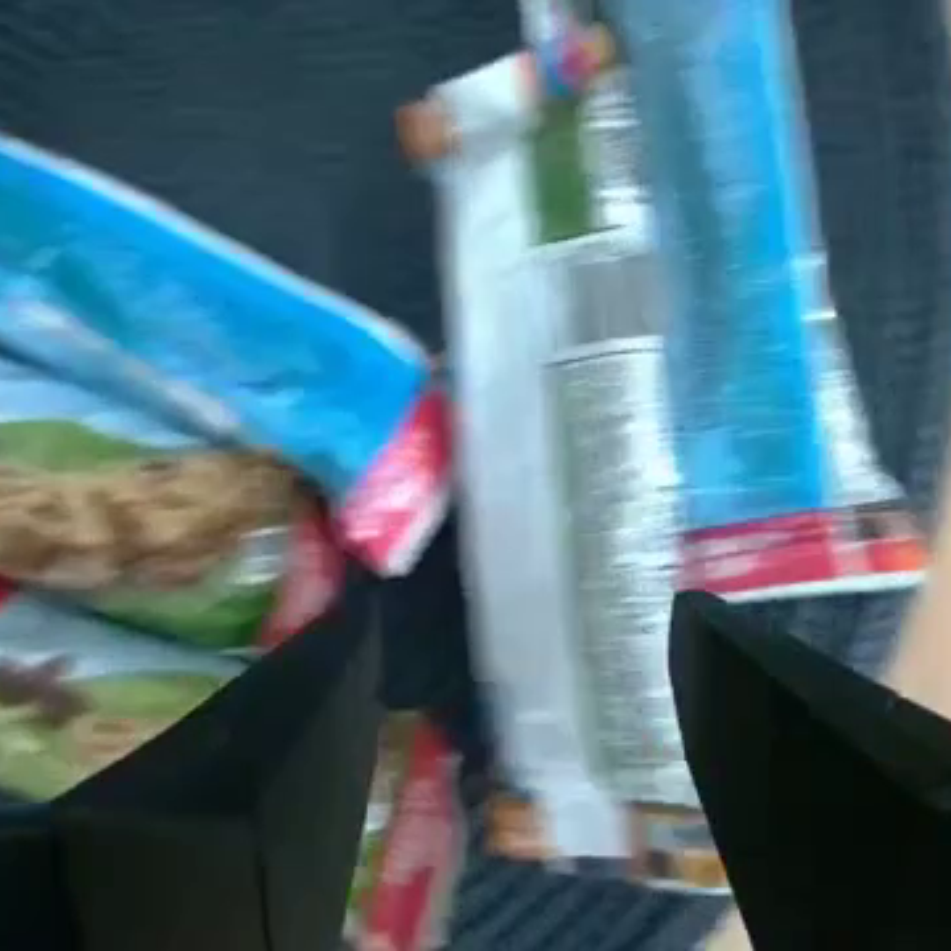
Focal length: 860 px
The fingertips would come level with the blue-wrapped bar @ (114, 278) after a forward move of 4.2 centimetres.
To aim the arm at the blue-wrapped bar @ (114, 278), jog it 6.3 centimetres left and 3.8 centimetres up.
